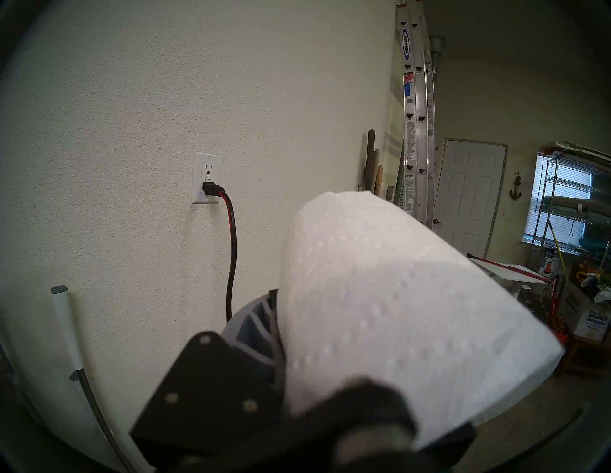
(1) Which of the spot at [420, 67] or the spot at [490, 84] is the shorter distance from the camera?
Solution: It looks like the spot at [420, 67] is nearer.
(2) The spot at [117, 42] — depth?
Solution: 0.30 m from the camera.
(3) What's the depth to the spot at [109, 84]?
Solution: Estimated at 0.32 m.
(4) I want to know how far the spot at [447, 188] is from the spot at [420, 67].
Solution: Close to 2.46 m.
